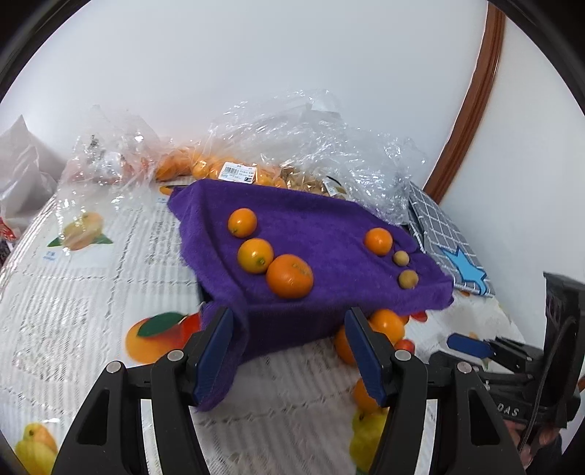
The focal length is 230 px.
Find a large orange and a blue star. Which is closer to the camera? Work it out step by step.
Large orange: pixel (289, 276), depth ~ 18.6 cm
Blue star: pixel (470, 273), depth ~ 36.5 cm
Comparison: 18.6 < 36.5
Closer to the camera: large orange
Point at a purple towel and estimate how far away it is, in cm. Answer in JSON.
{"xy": [321, 230], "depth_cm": 32.5}
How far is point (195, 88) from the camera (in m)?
0.308
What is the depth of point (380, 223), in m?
0.372
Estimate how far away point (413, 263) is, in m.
0.321
